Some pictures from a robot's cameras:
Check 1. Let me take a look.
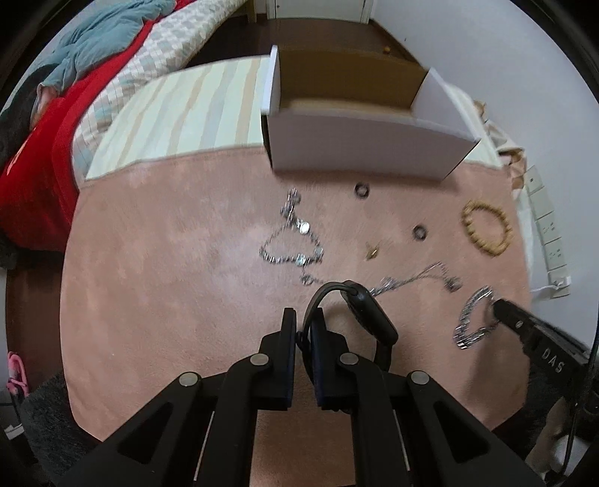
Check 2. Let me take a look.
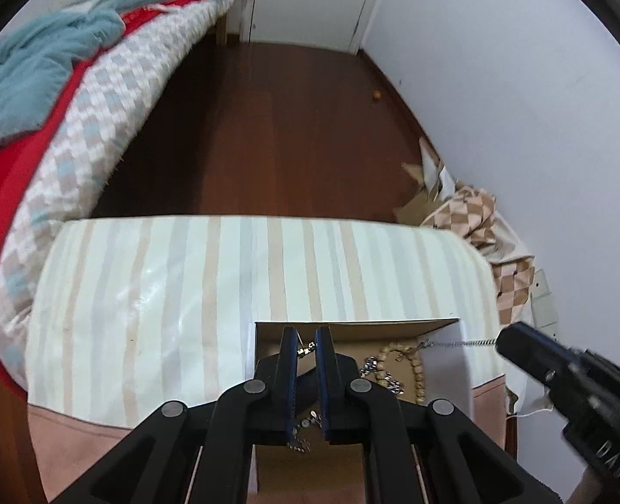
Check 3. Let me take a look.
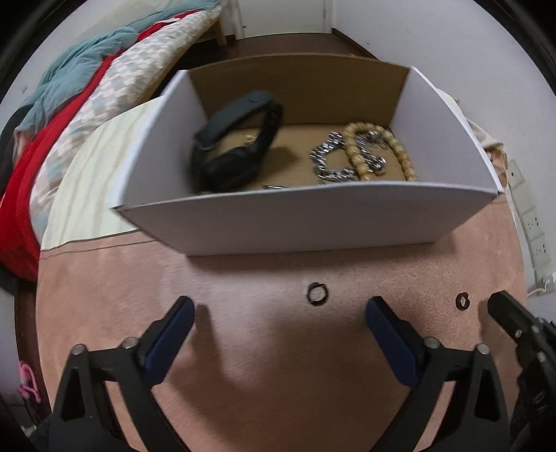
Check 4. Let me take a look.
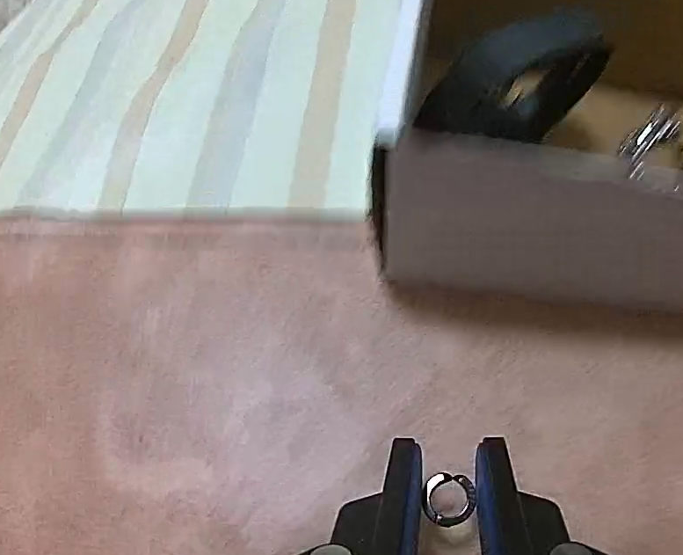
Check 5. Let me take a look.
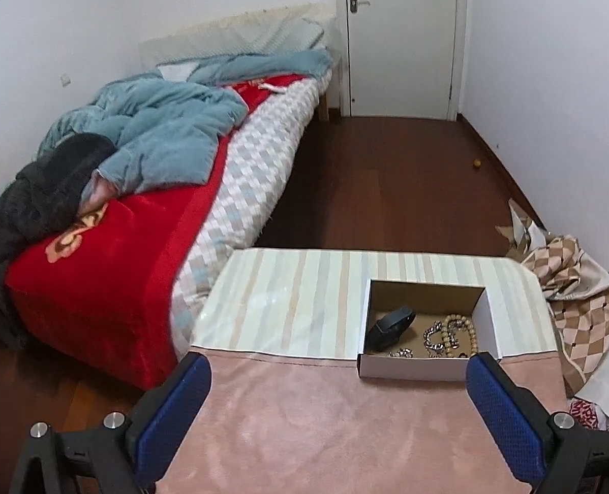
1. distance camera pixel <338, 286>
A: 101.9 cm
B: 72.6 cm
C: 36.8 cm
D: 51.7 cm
D: 51.7 cm
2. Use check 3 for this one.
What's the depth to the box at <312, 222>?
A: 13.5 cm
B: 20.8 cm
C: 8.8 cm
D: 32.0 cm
C: 8.8 cm
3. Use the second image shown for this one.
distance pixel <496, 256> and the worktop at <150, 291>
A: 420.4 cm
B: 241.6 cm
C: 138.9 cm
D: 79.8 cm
D: 79.8 cm
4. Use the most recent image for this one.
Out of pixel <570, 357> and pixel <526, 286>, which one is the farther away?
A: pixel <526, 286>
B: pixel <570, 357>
B: pixel <570, 357>
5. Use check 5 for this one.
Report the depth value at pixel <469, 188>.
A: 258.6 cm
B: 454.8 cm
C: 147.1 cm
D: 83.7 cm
C: 147.1 cm
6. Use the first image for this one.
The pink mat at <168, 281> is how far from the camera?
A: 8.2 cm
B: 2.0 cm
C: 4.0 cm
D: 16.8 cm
D: 16.8 cm
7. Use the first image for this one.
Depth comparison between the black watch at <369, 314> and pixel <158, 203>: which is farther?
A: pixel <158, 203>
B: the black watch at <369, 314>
A: pixel <158, 203>
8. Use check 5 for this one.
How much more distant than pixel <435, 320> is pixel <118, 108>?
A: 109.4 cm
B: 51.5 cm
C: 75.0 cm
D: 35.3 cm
B: 51.5 cm
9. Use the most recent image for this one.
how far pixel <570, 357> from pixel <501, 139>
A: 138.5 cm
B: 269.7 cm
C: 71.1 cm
A: 138.5 cm
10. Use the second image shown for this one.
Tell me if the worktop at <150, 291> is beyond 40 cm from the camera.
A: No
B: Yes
A: No
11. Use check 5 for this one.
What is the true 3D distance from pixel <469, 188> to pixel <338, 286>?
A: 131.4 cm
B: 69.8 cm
A: 131.4 cm
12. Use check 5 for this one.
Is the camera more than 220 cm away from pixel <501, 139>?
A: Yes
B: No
B: No
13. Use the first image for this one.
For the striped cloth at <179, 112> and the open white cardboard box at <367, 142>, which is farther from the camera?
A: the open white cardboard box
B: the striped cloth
B: the striped cloth
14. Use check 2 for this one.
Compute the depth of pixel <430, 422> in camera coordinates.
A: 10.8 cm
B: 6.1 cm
B: 6.1 cm
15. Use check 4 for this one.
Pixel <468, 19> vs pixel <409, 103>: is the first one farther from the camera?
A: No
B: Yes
B: Yes
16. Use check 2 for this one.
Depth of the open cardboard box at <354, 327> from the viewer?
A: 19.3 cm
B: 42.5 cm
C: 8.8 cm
A: 19.3 cm
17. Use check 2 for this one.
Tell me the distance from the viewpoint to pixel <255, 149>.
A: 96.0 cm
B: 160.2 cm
A: 96.0 cm
